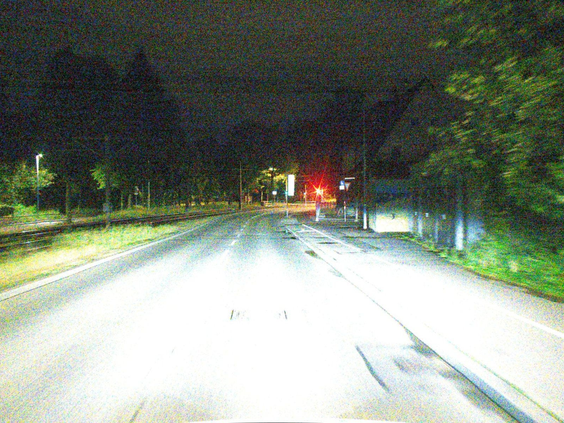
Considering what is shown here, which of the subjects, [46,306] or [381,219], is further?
[381,219]

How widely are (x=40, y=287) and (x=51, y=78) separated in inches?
1501

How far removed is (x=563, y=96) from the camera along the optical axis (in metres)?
11.9

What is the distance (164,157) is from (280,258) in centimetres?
5461

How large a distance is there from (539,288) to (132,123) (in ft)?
174

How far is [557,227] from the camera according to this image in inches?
439

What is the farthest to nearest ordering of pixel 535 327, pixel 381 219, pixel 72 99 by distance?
pixel 72 99 → pixel 381 219 → pixel 535 327

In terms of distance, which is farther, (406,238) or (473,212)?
(406,238)

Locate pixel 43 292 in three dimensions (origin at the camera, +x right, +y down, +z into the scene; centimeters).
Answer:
(-403, 130, 957)

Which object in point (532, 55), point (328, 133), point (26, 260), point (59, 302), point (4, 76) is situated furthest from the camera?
point (328, 133)

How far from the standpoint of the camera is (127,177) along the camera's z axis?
59758 mm

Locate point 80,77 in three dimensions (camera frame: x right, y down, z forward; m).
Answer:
(-15.31, -9.69, 42.90)

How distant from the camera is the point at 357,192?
57689 mm

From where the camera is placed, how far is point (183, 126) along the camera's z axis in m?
76.6

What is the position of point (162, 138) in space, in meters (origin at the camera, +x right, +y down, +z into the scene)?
(-13.26, -7.70, 62.89)

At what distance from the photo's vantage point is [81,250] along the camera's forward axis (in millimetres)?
15201

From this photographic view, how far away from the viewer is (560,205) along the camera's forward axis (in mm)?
9321

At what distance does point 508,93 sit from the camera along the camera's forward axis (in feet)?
33.8

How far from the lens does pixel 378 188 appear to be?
2958 cm

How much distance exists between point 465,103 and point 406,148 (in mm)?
42051

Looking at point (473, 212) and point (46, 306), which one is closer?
point (46, 306)

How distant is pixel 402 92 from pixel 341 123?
1260cm

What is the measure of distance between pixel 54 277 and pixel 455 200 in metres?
12.9
